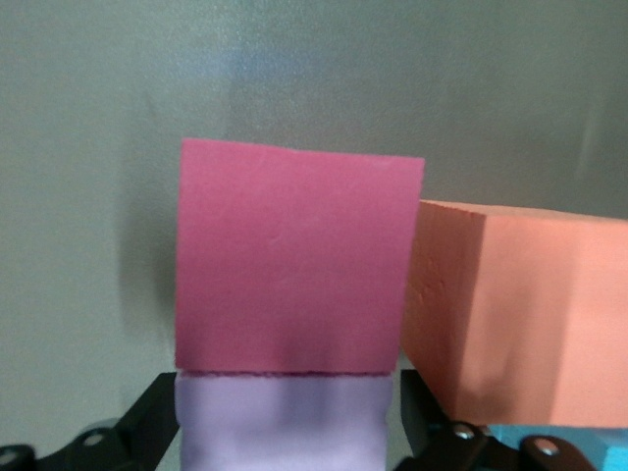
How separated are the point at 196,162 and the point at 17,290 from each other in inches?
4.68

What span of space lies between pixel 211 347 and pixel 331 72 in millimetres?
110

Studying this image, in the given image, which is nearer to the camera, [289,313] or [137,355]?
[289,313]

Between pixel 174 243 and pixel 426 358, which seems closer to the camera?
pixel 426 358

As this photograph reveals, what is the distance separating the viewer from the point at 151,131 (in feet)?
0.475

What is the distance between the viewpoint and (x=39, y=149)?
0.468ft

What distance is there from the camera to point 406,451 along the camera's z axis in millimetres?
181

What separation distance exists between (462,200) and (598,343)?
72 millimetres

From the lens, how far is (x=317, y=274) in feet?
0.314

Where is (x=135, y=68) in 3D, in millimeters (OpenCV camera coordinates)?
(-67, -63, 140)

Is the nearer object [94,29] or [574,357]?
[574,357]

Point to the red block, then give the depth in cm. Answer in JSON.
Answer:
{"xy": [295, 265], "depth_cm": 9.5}

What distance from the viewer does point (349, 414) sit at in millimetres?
104

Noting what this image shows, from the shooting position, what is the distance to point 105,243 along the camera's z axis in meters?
0.151

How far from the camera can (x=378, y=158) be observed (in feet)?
0.305

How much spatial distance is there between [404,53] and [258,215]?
0.325 ft

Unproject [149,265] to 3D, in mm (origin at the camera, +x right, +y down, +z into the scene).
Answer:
(-68, 12, 154)

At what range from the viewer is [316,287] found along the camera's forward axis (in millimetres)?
96
